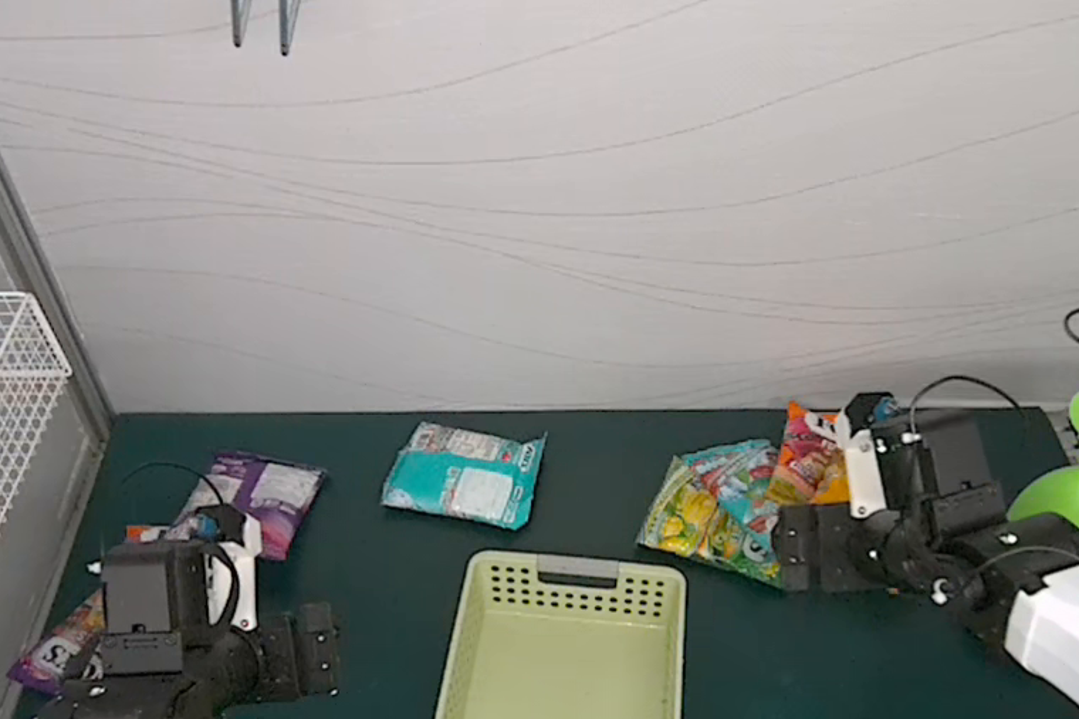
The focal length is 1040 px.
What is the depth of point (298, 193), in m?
1.051
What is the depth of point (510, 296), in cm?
113.8
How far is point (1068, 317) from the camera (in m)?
0.862
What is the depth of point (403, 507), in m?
1.152
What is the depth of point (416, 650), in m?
0.937
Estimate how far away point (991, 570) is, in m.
0.597
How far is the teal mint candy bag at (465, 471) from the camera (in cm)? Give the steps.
Real size ~ 17.2 cm
Edges: (392, 459), (538, 483)
Size in pixels = sqrt((538 - 392)**2 + (483 - 459)**2) = 148 px
Distance = focal length * real size / size in pixels = 1040 * 17.2 / 148 = 120.9 cm
